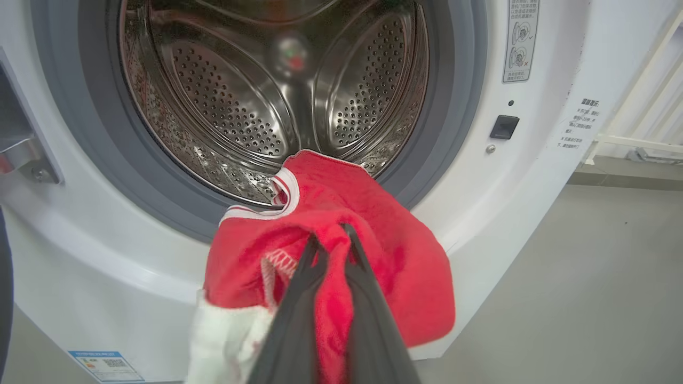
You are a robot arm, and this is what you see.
(1) Does the perforated steel drum at (266,96) appear closer to the camera than pixel (444,90) in this picture?
A: Yes
B: No
Solution: B
(2) Can you see whether the grey rubber seal at (101,154) or pixel (475,244) is farther from the camera?
A: the grey rubber seal at (101,154)
B: pixel (475,244)
Solution: B
(3) Is pixel (171,239) more distant from the camera than 0.5 metres?
A: No
B: Yes
Solution: A
(4) depth of pixel (241,148)
A: 0.58 metres
B: 0.19 metres
C: 0.33 metres
D: 0.11 metres
Solution: A
